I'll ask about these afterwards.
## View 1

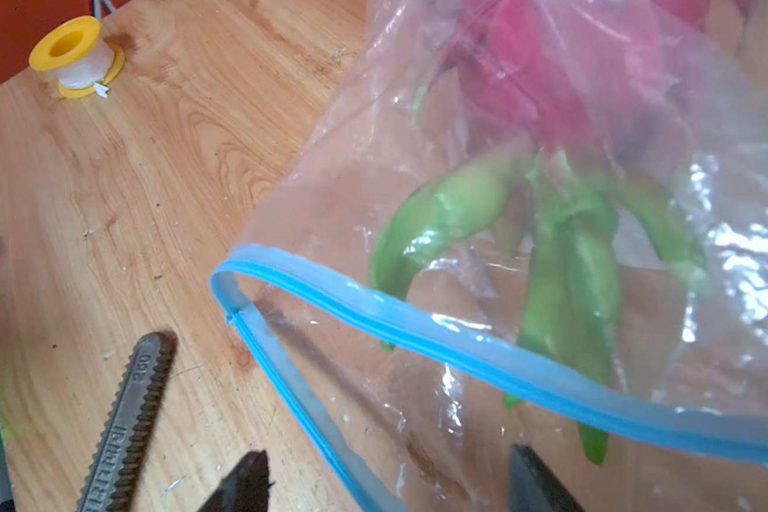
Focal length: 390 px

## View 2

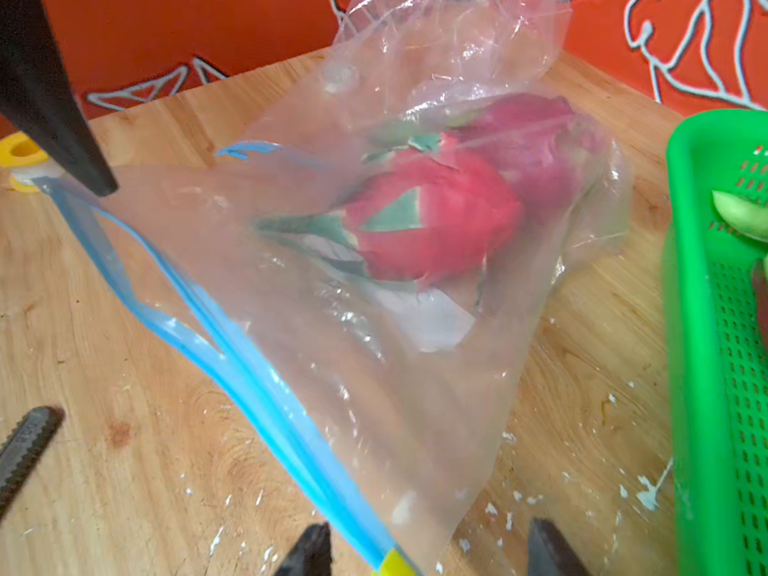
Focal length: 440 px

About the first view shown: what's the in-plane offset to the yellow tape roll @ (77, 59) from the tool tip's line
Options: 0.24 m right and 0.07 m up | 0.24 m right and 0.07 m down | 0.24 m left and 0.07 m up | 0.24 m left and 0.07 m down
0.24 m left and 0.07 m up
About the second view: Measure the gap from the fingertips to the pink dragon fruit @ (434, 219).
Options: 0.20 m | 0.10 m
0.20 m
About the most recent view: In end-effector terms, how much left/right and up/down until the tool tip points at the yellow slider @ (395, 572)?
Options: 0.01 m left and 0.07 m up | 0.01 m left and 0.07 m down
0.01 m left and 0.07 m down
